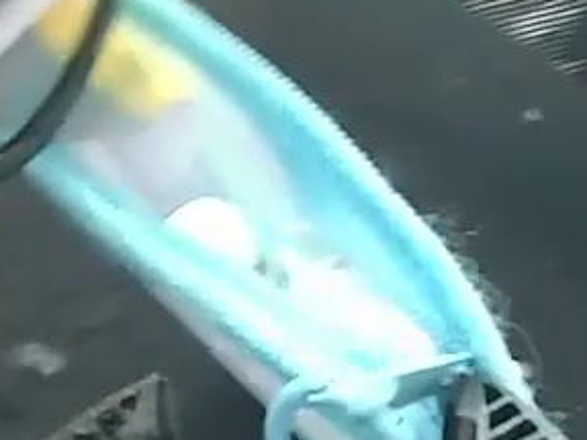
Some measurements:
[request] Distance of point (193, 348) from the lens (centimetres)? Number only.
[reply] 32.4
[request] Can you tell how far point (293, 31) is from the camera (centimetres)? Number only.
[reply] 48.1
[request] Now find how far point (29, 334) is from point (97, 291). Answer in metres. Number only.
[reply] 0.030
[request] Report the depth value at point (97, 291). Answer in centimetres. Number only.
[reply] 33.3
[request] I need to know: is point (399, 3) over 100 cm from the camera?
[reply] no
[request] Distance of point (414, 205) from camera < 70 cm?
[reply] yes
